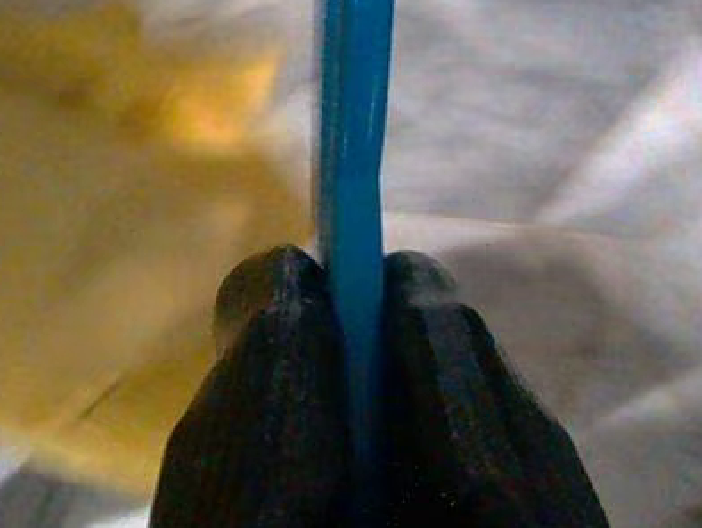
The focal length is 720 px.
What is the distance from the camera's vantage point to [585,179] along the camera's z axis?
767 millimetres

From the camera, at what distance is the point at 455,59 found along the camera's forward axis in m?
0.820

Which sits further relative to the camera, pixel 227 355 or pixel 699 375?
pixel 699 375

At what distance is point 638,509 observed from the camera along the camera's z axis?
0.658 meters

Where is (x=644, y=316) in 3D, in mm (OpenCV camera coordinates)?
(279, 51, 719)

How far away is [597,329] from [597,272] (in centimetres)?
5.8

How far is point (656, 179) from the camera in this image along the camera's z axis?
775mm

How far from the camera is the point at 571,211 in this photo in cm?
75.2

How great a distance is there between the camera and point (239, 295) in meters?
0.086

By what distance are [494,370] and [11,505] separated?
67.0cm

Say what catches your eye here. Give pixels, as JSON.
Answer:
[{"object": "blue hanger", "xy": [357, 61]}]

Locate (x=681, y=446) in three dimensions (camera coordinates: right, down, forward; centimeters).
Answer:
(29.7, 16.5, 67.8)

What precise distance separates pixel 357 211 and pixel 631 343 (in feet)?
2.250

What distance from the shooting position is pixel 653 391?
69.4 cm

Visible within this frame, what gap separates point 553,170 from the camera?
0.769m

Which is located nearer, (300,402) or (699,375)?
(300,402)

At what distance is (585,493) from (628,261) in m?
0.717
